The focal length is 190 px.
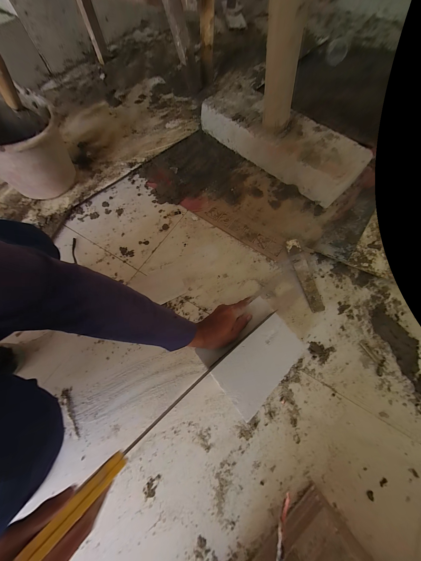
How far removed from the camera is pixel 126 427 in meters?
0.429

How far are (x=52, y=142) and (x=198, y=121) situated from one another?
0.558 m

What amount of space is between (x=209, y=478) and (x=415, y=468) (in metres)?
0.414

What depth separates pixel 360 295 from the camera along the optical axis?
53.1 cm

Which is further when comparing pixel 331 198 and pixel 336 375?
pixel 331 198

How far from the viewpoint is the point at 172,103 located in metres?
0.845

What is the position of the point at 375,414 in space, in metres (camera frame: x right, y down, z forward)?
(0.363, 0.296, 0.429)

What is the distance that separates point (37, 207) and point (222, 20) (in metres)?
1.504

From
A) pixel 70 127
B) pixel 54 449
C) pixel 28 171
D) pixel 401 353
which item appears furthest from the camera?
pixel 70 127

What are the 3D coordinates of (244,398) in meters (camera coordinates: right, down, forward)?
(0.068, 0.234, 0.385)

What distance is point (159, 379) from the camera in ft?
1.530

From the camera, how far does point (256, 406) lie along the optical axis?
379mm

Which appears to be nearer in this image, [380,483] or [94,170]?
[380,483]

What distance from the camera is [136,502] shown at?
383 millimetres

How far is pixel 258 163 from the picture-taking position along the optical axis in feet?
2.318

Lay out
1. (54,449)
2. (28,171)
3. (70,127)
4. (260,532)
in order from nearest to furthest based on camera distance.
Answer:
1. (54,449)
2. (260,532)
3. (28,171)
4. (70,127)

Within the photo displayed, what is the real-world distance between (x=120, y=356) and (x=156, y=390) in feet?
0.403

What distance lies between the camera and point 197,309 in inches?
20.85

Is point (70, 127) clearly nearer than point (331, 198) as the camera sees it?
No

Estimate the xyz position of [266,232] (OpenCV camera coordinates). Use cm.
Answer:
(17.5, -14.9, 60.8)

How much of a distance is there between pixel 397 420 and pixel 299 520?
28.8 centimetres

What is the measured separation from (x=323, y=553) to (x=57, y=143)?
3.462ft

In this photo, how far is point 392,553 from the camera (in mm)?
346
